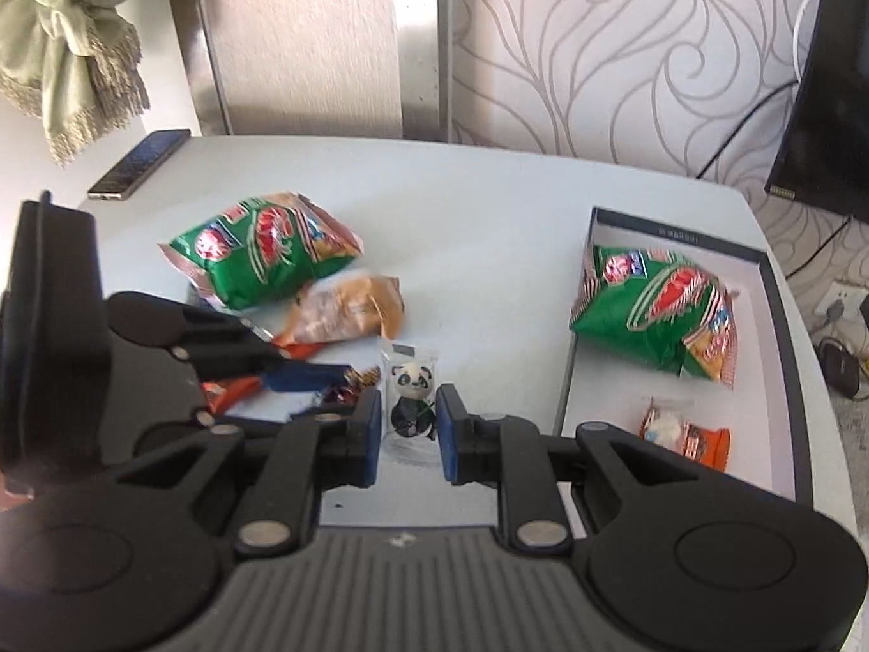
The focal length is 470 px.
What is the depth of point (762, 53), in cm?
42.6
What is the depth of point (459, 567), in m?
0.050
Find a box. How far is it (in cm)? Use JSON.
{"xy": [612, 389], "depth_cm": 29.0}
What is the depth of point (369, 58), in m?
0.548
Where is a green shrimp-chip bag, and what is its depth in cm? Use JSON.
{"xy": [654, 308], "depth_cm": 25.4}
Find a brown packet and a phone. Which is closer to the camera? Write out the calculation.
Brown packet: at (341, 308), depth ≈ 30.4 cm
Phone: at (122, 181), depth ≈ 51.4 cm
Compare the depths: 30.4 < 51.4
Closer: brown packet
